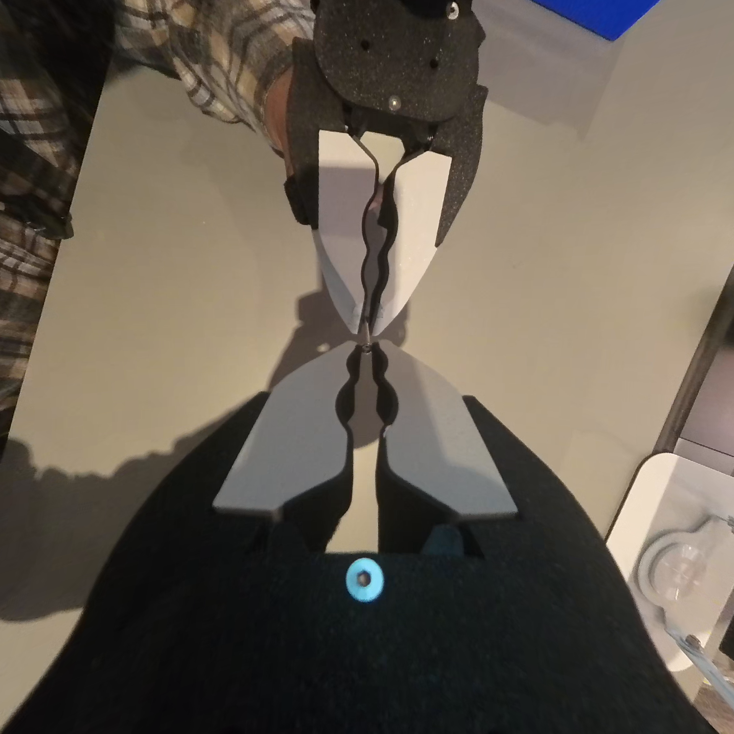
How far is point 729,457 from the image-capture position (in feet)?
1.072

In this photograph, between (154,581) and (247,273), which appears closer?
(154,581)

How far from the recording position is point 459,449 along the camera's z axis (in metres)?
0.077

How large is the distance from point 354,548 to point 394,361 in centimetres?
25.9

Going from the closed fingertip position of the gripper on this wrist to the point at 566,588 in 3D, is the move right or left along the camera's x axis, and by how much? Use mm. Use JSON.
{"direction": "right", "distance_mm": 34}

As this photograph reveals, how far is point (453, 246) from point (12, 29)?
32.8cm

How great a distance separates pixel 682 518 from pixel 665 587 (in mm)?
73

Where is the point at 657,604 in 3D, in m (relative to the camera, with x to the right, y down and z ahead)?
(0.309, 0.252, 0.327)

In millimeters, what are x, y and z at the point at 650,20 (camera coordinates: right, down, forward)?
(250, -306, 272)

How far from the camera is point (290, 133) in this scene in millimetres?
133

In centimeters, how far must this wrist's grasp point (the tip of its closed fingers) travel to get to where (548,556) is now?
10.3

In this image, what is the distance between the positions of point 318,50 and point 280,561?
6.92 inches

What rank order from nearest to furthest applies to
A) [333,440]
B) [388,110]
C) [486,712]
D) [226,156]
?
[486,712]
[333,440]
[388,110]
[226,156]

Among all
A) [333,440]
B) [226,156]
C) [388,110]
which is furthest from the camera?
[226,156]

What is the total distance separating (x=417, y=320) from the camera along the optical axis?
0.925 ft

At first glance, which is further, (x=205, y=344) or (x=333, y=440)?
(x=205, y=344)

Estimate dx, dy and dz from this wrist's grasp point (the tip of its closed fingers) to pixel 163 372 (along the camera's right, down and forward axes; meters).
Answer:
(-0.177, 0.014, 0.123)

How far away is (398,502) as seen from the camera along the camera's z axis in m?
0.071

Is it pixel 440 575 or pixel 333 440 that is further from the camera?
pixel 333 440

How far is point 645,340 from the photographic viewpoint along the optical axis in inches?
11.96

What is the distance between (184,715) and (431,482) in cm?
5.1

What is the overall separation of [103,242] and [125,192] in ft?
0.147

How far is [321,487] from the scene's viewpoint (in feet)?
0.220

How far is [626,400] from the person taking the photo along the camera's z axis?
12.17 inches

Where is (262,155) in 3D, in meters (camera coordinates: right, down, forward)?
(-0.087, -0.176, 0.257)

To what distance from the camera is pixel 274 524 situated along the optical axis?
0.061 meters

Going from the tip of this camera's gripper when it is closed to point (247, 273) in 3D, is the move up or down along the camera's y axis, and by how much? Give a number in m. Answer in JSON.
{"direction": "up", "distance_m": 0.071}
